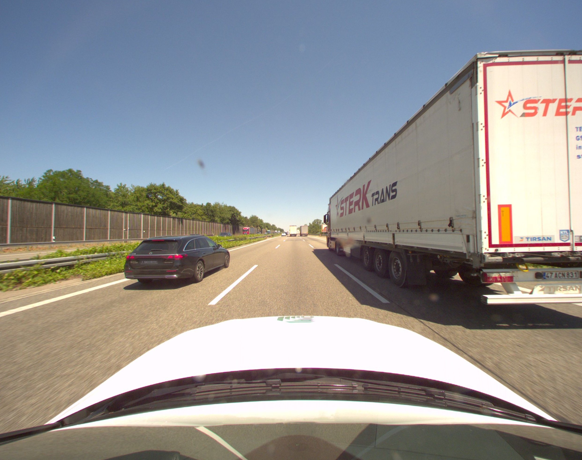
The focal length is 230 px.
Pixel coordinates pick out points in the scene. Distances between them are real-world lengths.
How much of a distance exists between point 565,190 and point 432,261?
7.43ft

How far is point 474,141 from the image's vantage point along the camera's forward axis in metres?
3.31

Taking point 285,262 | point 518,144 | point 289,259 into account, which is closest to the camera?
point 518,144

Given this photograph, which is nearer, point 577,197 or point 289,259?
point 577,197

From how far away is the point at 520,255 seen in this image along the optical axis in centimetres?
266

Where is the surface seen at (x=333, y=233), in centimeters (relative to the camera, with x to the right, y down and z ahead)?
(297, 28, 1555)

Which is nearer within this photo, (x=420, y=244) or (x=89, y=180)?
(x=420, y=244)

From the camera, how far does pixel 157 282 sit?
16.6ft

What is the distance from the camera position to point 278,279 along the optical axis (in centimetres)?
730

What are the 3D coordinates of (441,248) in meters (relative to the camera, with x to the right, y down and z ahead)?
(2.78, 0.34, 4.15)

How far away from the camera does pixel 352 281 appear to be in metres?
6.83

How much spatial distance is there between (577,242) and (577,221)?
21 cm

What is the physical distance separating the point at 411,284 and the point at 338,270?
142 inches

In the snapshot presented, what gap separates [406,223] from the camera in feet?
17.5

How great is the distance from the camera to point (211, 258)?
8287 millimetres

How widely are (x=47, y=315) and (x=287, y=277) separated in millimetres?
5616

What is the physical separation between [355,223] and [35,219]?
1361 inches

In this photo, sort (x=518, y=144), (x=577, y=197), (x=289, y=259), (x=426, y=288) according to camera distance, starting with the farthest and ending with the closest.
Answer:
1. (x=289, y=259)
2. (x=426, y=288)
3. (x=518, y=144)
4. (x=577, y=197)

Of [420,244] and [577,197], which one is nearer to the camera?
[577,197]

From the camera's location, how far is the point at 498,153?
291cm

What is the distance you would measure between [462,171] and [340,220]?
9.50m

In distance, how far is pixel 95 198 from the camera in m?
39.6

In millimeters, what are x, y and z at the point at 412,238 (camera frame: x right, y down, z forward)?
(2775, 203, 5125)
